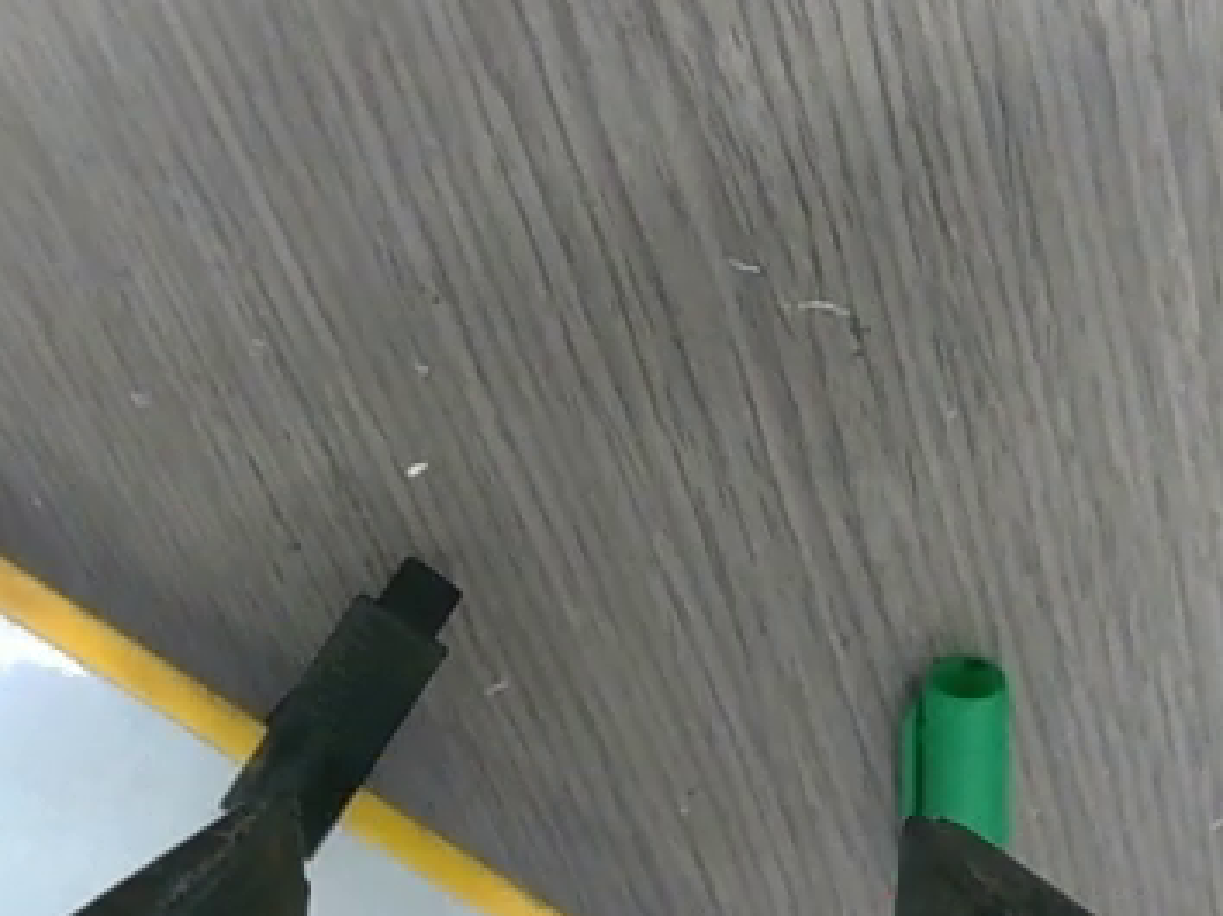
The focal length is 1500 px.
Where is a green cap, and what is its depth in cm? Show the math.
Pixel: (958, 748)
Edge pixels: (899, 751), (1010, 751)
Apparent span = 1010 − 899 = 111 px
Physical span ≈ 1.5 cm
Depth = focal length × physical span ÷ apparent span = 1500 × 1.5 ÷ 111 = 20.3 cm
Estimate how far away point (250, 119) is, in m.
0.17
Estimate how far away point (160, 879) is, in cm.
11.9
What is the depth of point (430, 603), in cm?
19.5
